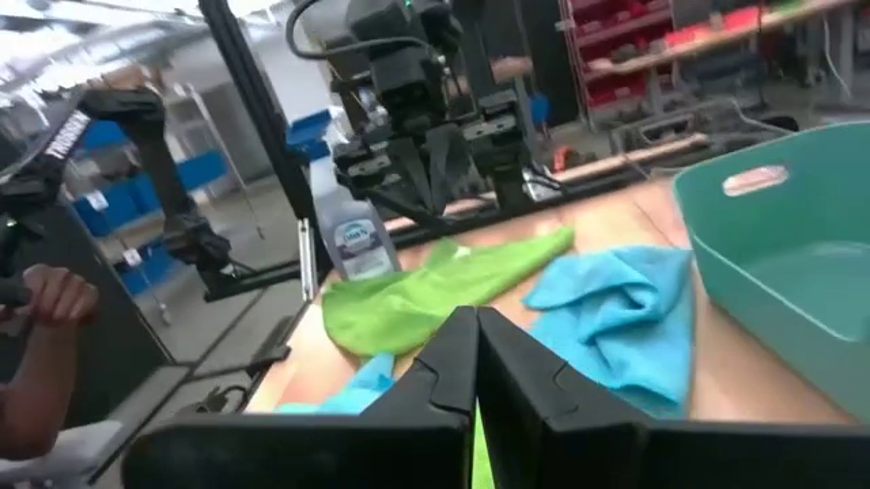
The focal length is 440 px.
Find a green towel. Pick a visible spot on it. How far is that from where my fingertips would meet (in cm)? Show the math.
Where the fingertips would meet: pixel (480, 321), depth ≈ 10.9 cm
Green towel: pixel (385, 311), depth ≈ 51.3 cm
Ahead = object depth − fingertip depth = 51.3 − 10.9 = 40.4 cm
Right of the fingertips ≈ -7.1 cm
Down from the fingertips ≈ 5.7 cm
Straight-line distance = √(ahead² + right² + down²) = √(40.4² + (-7.1)² + 5.7²) = 41.4 cm
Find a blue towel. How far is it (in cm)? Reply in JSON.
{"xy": [615, 296], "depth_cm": 40.7}
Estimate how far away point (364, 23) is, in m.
0.38
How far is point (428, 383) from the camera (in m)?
0.07
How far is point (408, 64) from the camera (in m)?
0.38
